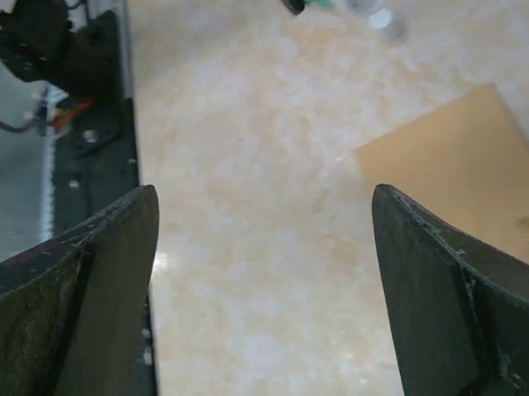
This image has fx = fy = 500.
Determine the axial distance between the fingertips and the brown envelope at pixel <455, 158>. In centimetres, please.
12.5cm
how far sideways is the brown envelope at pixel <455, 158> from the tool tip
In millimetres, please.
127mm right
